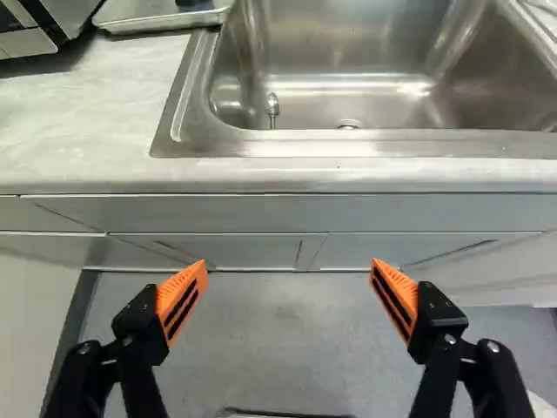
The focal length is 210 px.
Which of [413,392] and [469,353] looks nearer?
[469,353]

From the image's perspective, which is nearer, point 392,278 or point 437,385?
point 437,385

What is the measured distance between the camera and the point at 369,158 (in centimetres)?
24.8

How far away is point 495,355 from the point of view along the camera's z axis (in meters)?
0.093

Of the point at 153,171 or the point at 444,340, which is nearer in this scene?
the point at 444,340

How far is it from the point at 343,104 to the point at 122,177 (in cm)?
56.8

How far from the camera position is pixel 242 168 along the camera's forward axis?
0.250 m

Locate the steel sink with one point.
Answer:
(365, 61)

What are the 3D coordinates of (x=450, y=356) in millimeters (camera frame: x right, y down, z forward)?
(77, 65, 95)

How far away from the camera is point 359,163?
0.247 meters

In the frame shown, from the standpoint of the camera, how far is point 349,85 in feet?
1.909

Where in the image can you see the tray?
(161, 23)

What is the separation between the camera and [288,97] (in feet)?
1.933

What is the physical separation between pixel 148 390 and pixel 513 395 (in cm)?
14.7

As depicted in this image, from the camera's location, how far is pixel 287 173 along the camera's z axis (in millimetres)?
249

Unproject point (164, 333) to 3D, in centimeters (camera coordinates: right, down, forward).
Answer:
(-7.1, 6.8, 12.1)

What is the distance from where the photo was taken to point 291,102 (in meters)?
0.590

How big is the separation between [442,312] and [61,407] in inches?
6.90

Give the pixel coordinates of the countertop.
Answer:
(97,121)

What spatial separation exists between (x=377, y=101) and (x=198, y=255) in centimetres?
65.9
